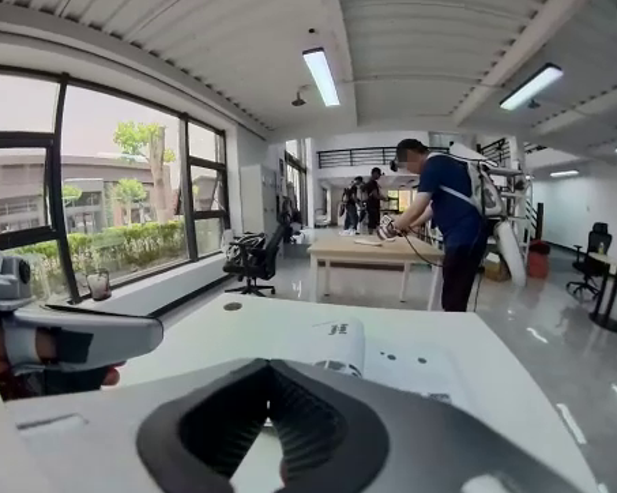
Prompt: What's the distance to the wooden table at [371, 252] from the camera position? Tell me briefly.
Response: Around 1.44 m.

Prompt: What's the distance to the surface at [222, 123] from the camera position? Tell me briefly.
Response: Around 2.87 m.

Prompt: What's the distance to the surface at [135, 202] from the camera position? Tell me briefly.
Response: Around 1.81 m.

Prompt: What's the distance to the book at [376, 354] from the camera position? Tell me briefly.
Response: Around 0.35 m.

Prompt: What's the distance to the surface at [360, 91] from the camera position? Tell me briefly.
Response: Around 2.82 m.

Prompt: What's the distance to the surface at [339, 326] from the camera position? Tell me briefly.
Response: Around 0.39 m.

